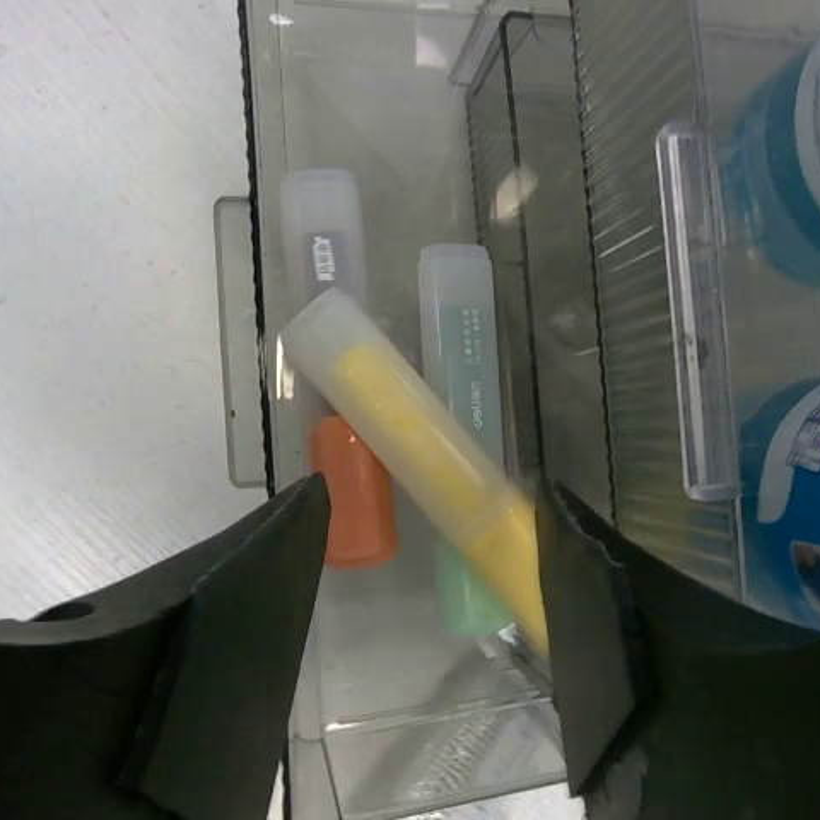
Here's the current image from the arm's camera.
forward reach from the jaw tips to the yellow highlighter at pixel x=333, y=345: 5.5 cm
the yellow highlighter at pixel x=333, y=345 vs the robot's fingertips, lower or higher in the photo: Higher
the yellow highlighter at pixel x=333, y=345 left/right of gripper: Left
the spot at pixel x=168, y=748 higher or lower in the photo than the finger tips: Lower
